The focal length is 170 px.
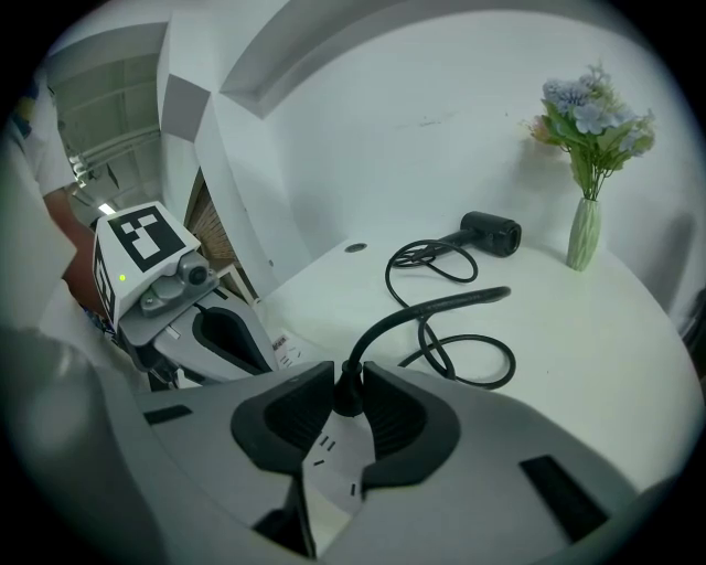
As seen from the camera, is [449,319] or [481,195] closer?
[449,319]

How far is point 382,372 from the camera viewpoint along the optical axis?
85mm

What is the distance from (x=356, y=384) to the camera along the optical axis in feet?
0.332

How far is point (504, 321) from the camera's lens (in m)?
0.160

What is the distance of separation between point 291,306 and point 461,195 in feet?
1.540

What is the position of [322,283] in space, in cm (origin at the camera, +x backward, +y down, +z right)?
(-36.3, 0.8, -6.7)

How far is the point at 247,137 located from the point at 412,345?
0.847 meters

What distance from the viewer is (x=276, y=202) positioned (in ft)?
2.046

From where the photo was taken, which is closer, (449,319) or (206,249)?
(449,319)

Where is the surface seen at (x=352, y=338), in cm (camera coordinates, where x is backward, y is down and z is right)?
(-20.9, 7.6, -0.1)

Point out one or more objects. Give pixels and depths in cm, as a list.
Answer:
- plug [349, 396]: 10.0 cm

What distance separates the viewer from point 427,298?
23.5 cm

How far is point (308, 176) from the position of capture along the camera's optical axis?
0.551 metres

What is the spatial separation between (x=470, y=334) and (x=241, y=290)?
1.432 m

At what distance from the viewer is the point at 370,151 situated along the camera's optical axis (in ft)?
1.324

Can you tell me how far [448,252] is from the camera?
0.306 metres

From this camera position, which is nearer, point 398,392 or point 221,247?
point 398,392

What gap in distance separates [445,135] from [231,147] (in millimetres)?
702
